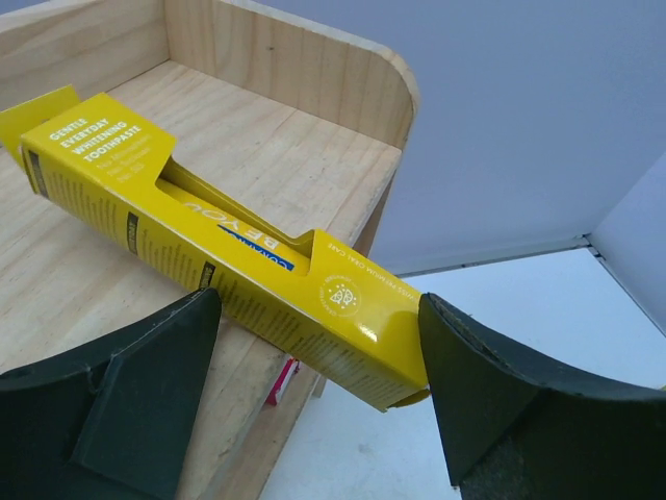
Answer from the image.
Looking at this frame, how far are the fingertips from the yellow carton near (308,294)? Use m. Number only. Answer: 0.008
